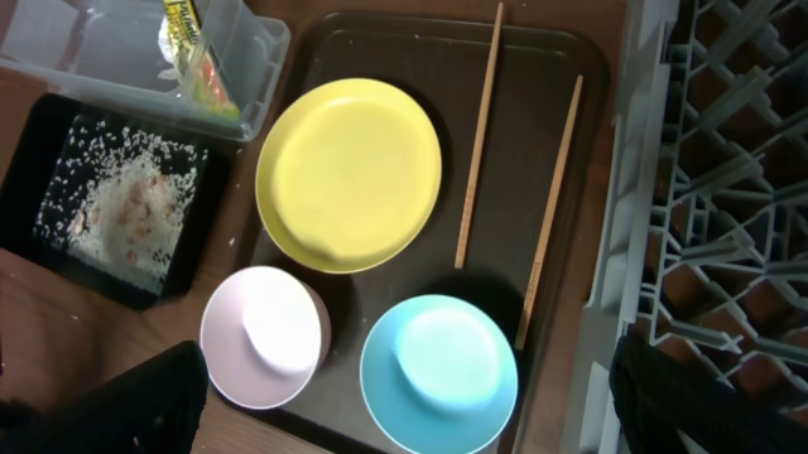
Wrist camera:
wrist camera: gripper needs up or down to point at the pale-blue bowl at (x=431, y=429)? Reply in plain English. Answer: Going by the hand-eye camera, the hand must shift toward the pale-blue bowl at (x=431, y=429) down.
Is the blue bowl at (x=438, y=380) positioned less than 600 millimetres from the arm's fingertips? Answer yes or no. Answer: Yes.
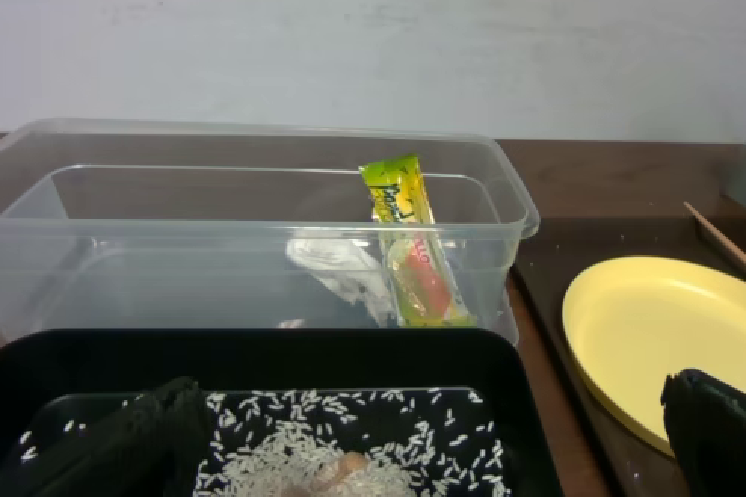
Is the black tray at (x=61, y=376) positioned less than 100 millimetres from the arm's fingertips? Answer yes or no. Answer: No.
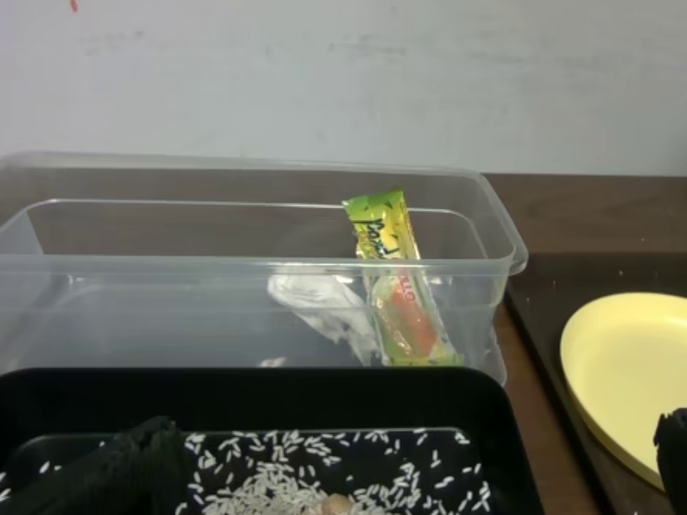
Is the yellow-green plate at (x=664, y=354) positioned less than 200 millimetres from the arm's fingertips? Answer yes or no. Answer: No.
